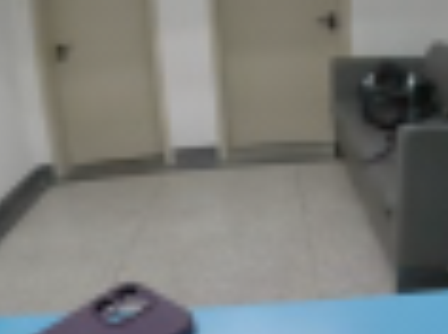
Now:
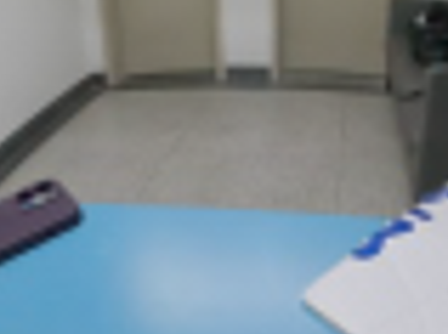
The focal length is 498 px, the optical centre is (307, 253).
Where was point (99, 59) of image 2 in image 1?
[45, 151]
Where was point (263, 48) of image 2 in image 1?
[210, 126]
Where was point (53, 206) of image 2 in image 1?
[155, 316]
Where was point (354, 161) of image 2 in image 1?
[321, 230]
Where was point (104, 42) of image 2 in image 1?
[49, 133]
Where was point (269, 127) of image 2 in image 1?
[228, 206]
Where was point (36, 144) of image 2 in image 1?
out of view
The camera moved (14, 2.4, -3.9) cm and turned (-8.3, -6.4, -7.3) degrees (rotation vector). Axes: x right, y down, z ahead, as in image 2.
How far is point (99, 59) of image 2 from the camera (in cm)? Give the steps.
Match in image 1: (45, 151)
Lens distortion: too large to triangulate
Depth ≈ 328.3 cm
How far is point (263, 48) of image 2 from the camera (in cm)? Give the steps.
Match in image 1: (210, 126)
Lens distortion: too large to triangulate
Depth ≈ 322.1 cm
